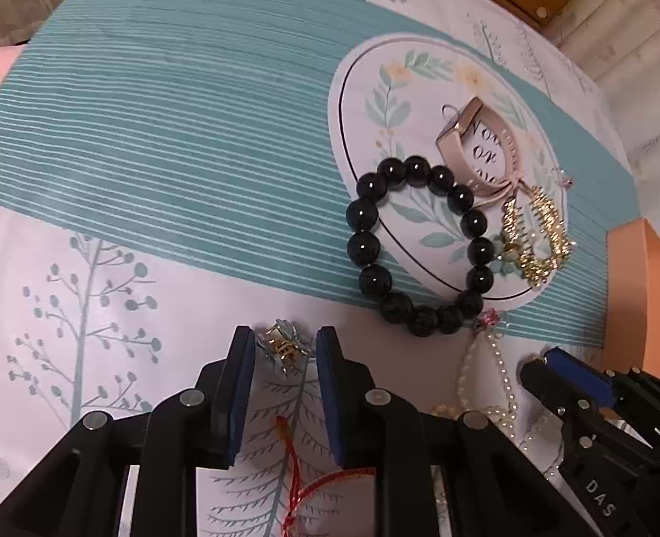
So how far away from us is point x=85, y=297 in this picture?
1: 2 inches 2: 1 inch 3: 5 inches
-> 3
Checking: how far is point x=142, y=292 from my camera right now?
1: 5 inches 2: 2 inches 3: 11 inches 4: 23 inches
-> 1
How far does the camera sit from point x=166, y=47?
1: 6 inches 2: 4 inches
-> 1
What's the distance from my viewpoint to point x=470, y=388?
1: 12 inches 2: 6 inches 3: 3 inches
-> 2
Guess how far point x=362, y=73 is from the lens.
1: 10 inches 2: 7 inches 3: 5 inches
-> 2
Checking: how far is point x=392, y=199 from my camera right now?
1: 7 inches 2: 4 inches
-> 1
Find the distance between point x=59, y=21 and the camera.
1: 3 inches 2: 5 inches 3: 2 inches
-> 2
